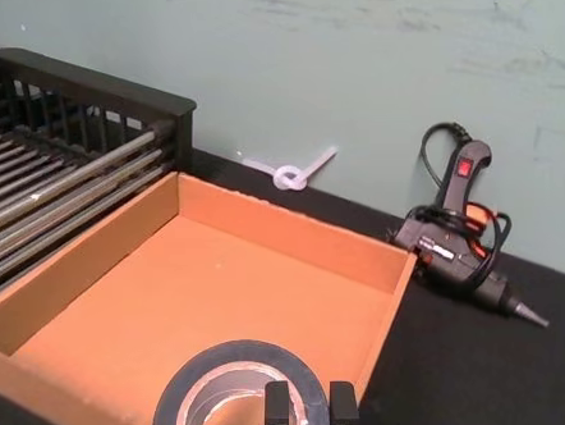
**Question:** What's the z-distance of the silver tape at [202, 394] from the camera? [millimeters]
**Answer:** Approx. 180 mm.

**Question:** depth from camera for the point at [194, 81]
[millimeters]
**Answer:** Approx. 499 mm.

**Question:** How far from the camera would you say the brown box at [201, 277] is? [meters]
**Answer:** Approx. 0.365 m.

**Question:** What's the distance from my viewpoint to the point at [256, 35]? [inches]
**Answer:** Approx. 17.6 in.

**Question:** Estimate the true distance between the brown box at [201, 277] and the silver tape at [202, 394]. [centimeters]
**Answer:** Approx. 18.8 cm.

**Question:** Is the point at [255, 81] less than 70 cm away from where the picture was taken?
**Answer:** Yes.

